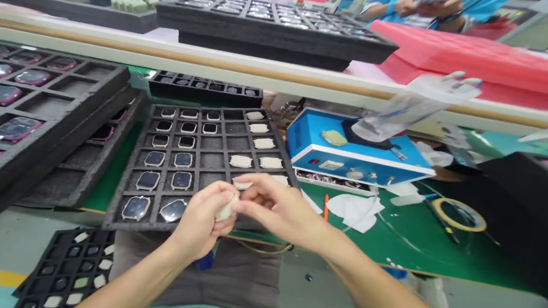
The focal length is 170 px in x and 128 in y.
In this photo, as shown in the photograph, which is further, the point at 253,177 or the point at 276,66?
the point at 276,66

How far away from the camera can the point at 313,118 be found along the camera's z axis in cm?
45.7

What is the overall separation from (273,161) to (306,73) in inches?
9.60

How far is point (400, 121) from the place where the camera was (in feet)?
1.365

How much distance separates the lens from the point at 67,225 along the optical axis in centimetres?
61.8

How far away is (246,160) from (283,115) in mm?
258

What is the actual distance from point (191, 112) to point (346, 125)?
0.406m

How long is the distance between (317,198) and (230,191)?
0.287 m

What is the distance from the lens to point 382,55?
0.377 metres

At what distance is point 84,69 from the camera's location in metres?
0.235

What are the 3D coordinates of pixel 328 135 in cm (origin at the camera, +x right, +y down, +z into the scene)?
(10.4, -5.2, 40.7)

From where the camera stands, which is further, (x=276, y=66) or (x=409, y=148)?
(x=409, y=148)

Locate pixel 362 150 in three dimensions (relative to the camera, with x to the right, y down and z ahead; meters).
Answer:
(0.169, -0.010, 0.429)

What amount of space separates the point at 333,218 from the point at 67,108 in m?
0.580

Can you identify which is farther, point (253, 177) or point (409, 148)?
point (409, 148)

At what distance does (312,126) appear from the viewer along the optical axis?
434 millimetres

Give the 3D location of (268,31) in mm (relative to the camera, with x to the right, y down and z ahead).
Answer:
(-9, -287, 304)

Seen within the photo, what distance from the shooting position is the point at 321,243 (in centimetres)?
22.8

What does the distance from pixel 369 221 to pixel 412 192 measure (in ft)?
0.709

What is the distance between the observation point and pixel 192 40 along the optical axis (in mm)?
299

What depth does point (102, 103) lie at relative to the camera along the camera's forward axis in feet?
0.776
